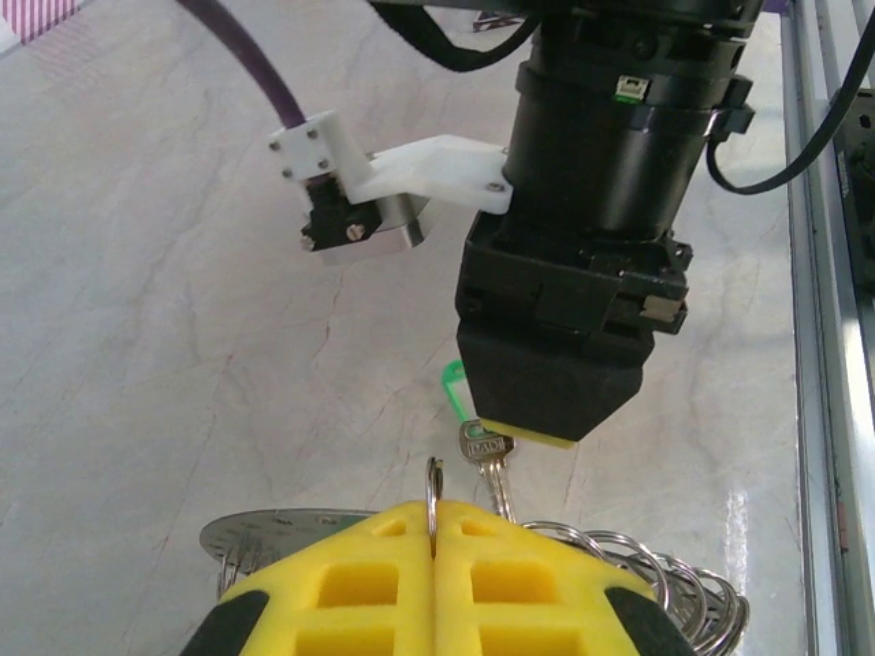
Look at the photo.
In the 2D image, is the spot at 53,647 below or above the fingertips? In the 2D image, the spot at 53,647 is below the fingertips.
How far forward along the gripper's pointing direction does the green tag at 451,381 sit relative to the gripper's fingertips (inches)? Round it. About 6 in.
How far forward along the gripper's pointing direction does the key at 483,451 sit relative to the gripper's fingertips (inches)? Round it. About 5 in.
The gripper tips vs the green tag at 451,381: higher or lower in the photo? In the photo, the gripper tips appear lower than the green tag at 451,381.
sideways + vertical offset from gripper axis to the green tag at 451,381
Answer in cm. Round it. It's 1 cm to the right and 7 cm down in the gripper's frame.
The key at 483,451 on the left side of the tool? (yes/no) No.
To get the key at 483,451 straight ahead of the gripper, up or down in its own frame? In the end effector's frame, pointing straight at the key at 483,451 requires the gripper to move down.
